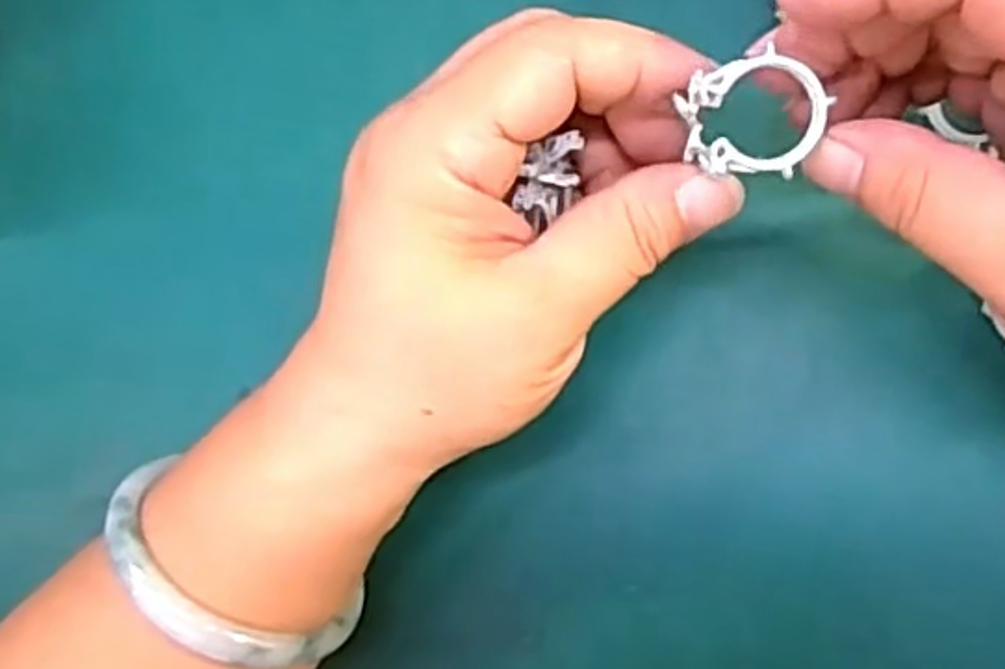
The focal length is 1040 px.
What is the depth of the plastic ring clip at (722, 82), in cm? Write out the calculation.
Edges: (672, 102), (834, 102)
Actual size ≈ 3.5 cm
Apparent size = 834 − 672 = 162 px
Depth = focal length × actual size ÷ apparent size = 1040 × 3.5 ÷ 162 = 22.5 cm
